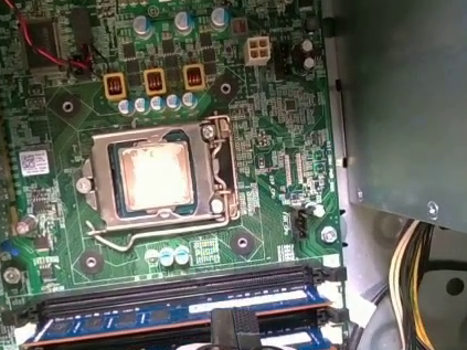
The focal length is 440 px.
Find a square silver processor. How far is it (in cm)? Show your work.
Pixel: (157, 177)
Opposite edges: (121, 179), (190, 172)
Size in the image = √((190 - 121)² + (179 - 172)²) = 69 px
Physical size ≈ 3.3 cm
Distance = focal length × physical size / size in the image = 440 × 3.3 / 69 = 21.0 cm
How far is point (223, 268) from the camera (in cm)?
21.8
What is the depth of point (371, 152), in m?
0.194
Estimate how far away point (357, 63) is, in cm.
19.6
